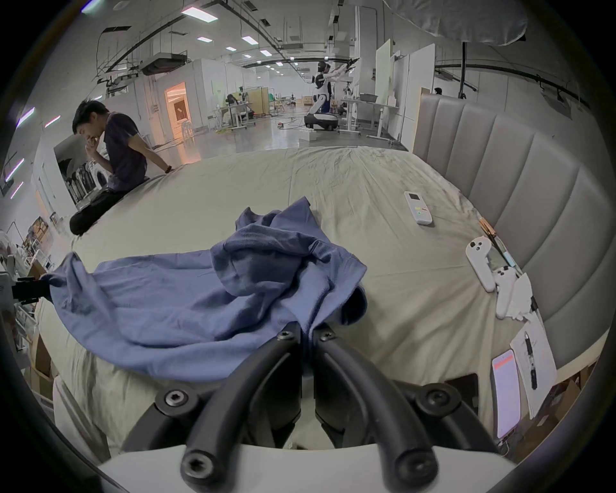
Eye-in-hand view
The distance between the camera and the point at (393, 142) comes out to 9.2 ft.
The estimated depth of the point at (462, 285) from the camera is 0.9 ft.
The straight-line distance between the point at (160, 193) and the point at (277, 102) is 18.7 ft.
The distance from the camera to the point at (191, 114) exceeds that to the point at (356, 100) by 4.5 ft.
